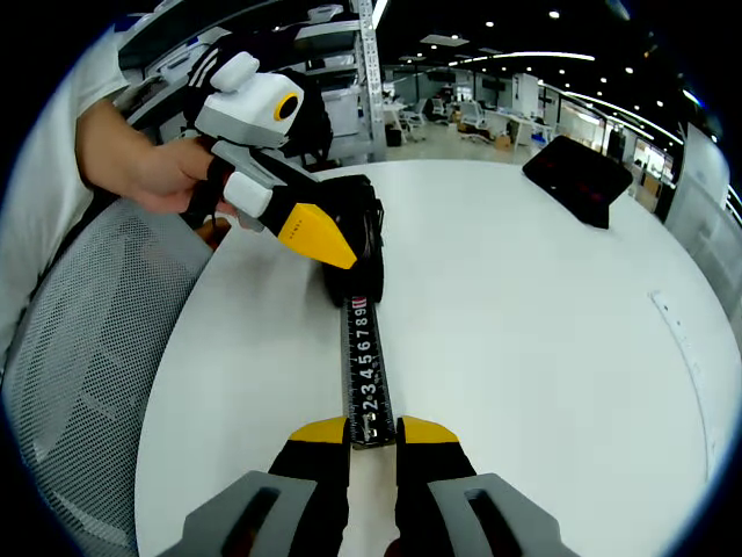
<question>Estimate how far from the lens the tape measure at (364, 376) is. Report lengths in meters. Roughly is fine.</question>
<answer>0.14 meters</answer>
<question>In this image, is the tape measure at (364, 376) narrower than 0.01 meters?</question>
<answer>no</answer>
